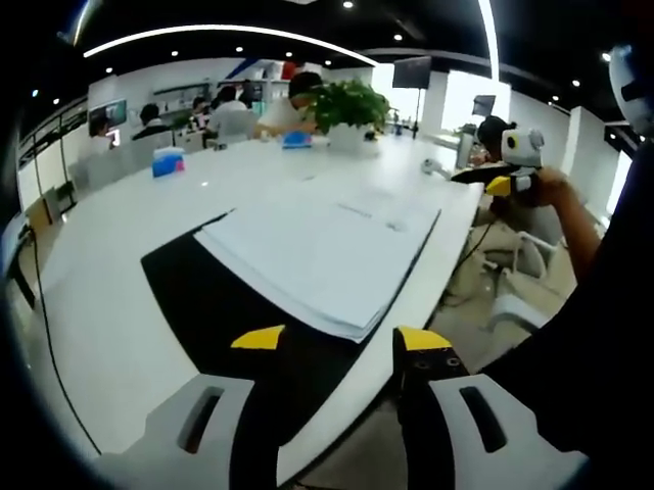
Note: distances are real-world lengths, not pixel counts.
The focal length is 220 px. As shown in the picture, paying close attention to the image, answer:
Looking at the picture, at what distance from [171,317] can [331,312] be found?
0.578ft

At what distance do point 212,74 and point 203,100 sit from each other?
1.589 m

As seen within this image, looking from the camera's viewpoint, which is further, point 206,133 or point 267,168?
point 206,133

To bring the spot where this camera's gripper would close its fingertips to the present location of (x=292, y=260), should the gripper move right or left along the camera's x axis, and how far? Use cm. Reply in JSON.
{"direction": "left", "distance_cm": 5.3}

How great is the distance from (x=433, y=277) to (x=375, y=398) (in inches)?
6.93

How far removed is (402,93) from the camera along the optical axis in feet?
13.527

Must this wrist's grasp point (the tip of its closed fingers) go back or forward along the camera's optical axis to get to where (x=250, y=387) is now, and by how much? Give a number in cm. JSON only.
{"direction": "back", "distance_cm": 7.1}

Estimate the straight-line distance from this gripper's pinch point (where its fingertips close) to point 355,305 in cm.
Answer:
9.3

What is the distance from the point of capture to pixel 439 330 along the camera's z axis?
332mm

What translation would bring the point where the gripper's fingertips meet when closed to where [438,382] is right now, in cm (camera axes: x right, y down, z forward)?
(3.9, 0.1, -6.5)

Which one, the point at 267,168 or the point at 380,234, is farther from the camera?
the point at 267,168

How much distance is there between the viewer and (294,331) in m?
0.186

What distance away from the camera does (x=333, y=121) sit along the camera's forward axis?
724mm

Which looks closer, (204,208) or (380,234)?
(380,234)

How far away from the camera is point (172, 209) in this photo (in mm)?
361

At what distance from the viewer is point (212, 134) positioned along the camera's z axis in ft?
7.016

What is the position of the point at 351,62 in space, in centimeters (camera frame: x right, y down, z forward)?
(39.7, -505.9, 467.5)

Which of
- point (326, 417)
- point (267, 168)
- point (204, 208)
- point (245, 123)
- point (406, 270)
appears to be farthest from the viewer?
point (245, 123)

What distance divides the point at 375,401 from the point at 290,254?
0.657 ft

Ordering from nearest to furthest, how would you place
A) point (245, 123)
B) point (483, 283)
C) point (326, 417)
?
point (326, 417) → point (483, 283) → point (245, 123)

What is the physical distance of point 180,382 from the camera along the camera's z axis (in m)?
0.118

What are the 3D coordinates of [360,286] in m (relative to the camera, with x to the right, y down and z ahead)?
(0.026, 0.052, 0.236)

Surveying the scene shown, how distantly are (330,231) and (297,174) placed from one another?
0.302 metres

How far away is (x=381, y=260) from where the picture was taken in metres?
0.275

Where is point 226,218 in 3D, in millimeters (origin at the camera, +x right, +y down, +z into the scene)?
(-193, -35, 341)

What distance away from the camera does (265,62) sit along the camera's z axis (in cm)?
388.3

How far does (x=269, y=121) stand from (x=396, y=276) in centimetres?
128.7
